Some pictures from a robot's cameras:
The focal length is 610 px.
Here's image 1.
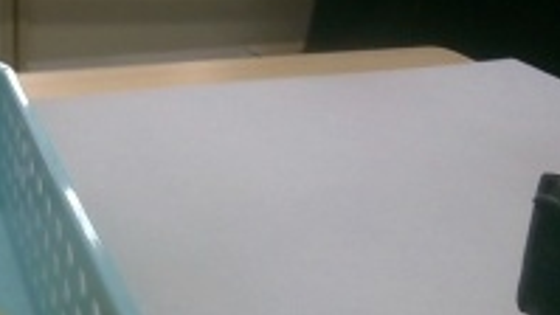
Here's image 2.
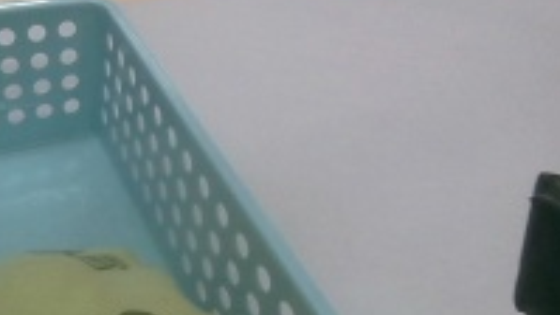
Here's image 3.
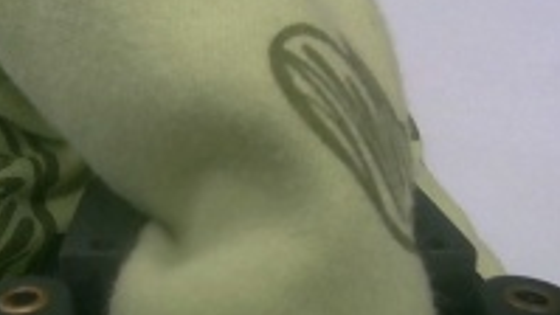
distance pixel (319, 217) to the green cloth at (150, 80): 0.02 m.
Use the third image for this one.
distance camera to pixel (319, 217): 0.06 m.
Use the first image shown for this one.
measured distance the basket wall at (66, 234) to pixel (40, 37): 1.45 m.
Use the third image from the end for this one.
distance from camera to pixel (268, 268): 0.33 m.
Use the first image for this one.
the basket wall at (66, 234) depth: 0.20 m.
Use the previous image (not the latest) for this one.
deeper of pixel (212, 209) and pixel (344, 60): Pixel (344, 60).
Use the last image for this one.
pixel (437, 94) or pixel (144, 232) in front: Pixel (144, 232).
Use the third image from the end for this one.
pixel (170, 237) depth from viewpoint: 0.33 m.
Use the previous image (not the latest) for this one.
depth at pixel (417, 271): 0.32 m.
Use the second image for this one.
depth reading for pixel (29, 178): 0.30 m.
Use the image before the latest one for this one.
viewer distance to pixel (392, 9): 0.52 m.
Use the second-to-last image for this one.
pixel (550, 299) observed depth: 0.09 m.
